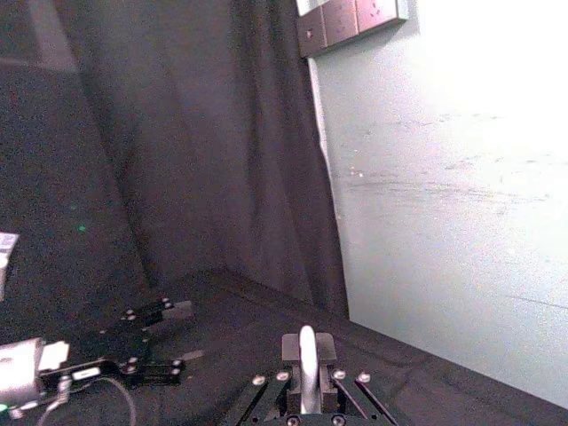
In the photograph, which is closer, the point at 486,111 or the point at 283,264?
the point at 486,111

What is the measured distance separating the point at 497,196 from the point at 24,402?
715 millimetres

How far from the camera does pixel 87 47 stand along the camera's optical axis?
0.672 metres

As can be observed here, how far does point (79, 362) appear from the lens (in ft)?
1.090

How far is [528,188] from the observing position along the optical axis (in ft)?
1.891

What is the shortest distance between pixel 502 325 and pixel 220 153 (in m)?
0.695

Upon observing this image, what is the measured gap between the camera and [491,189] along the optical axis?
2.035 ft

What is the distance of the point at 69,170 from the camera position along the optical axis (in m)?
0.688

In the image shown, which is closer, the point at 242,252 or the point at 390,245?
the point at 390,245

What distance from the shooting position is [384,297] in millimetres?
876

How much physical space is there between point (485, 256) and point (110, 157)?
0.774 meters

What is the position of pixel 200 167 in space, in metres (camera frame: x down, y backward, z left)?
(-0.109, -0.826, 0.197)

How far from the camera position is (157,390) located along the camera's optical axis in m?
0.462

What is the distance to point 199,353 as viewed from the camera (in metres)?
0.357

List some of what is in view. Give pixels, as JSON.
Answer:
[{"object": "spoon", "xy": [306, 366]}]

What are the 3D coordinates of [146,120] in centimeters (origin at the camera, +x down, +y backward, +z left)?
(-20.2, -75.1, 29.5)

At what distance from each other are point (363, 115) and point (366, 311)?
1.663 ft

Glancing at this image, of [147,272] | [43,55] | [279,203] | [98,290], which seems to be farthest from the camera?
[279,203]
